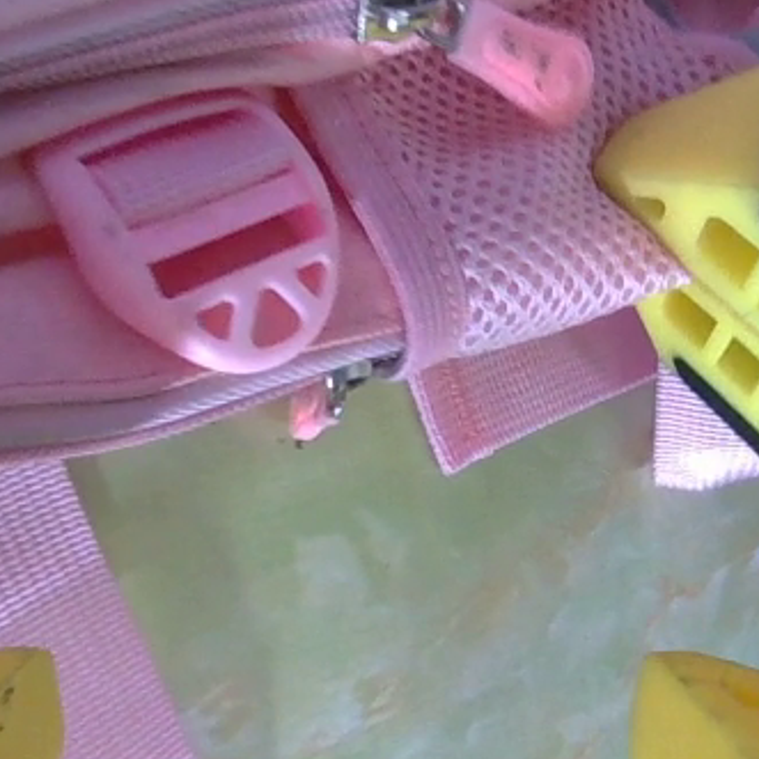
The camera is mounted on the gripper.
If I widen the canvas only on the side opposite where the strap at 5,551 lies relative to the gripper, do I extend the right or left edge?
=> right
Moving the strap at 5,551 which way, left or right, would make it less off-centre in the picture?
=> right
